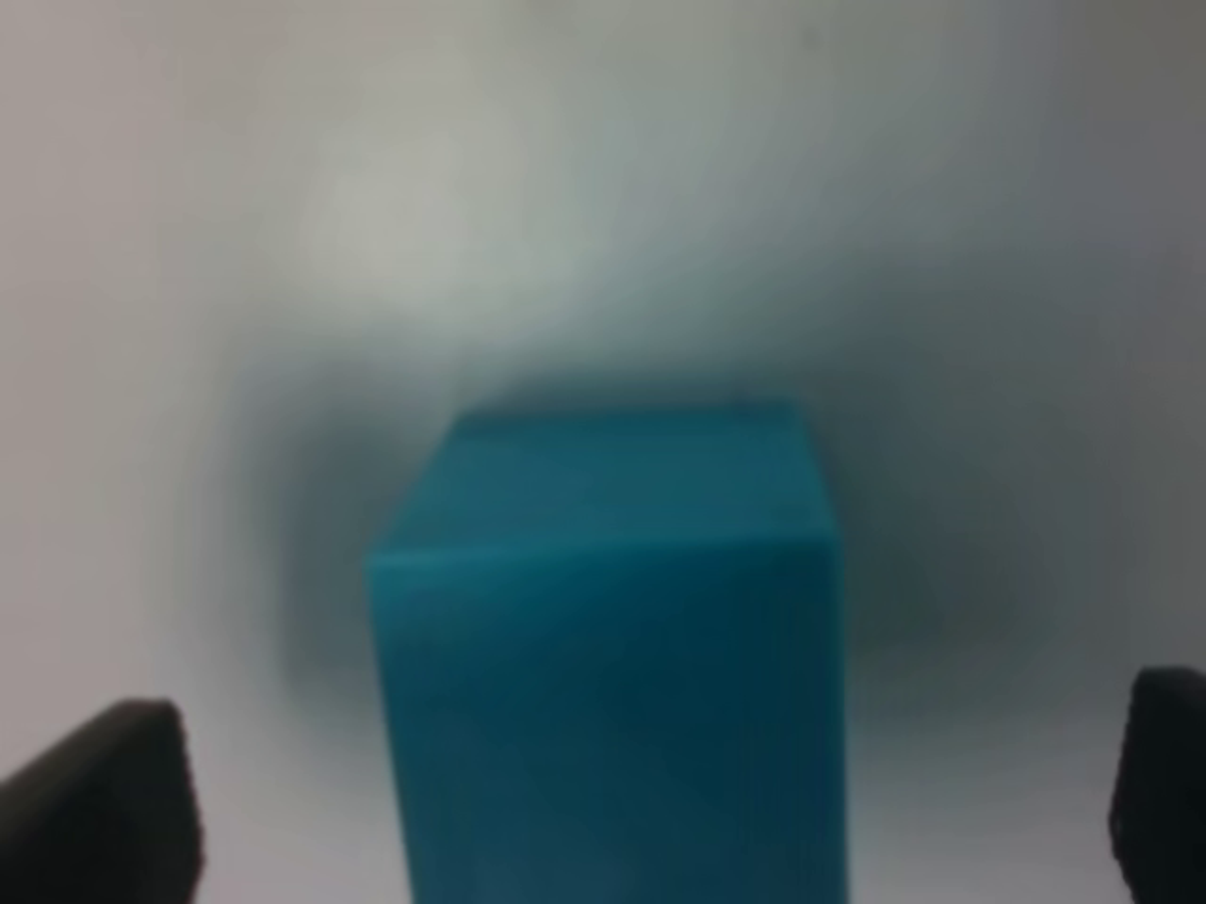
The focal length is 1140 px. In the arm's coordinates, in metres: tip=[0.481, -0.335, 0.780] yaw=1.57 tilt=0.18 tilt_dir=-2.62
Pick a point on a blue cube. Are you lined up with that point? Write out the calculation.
Blue cube: pixel (613, 660)
Spot straight below the gripper: (630, 739)
Offset right in the picture ≈ -0.001 m
Offset up in the picture ≈ 0.015 m
Picture right, in the arm's axes = (cos(yaw), sin(yaw)) = (cos(1.57), sin(1.57)) = (0.001, 1.000)
Picture up, in the arm's axes = (-sin(yaw), cos(yaw)) = (-1.000, 0.001)
Move = offset right · picture right + offset up · picture up = -0.001 · (0.001, 1.000) + 0.015 · (-1.000, 0.001) = (-0.015, -0.001) m
New position = tip + move = (0.481, -0.335) + (-0.015, -0.001) = (0.466, -0.336) m
Length of the move = √((-0.015)² + (-0.001)²) = 0.015 m
Lined up (within 0.02 m)? 0.015 < 0.02, so yes
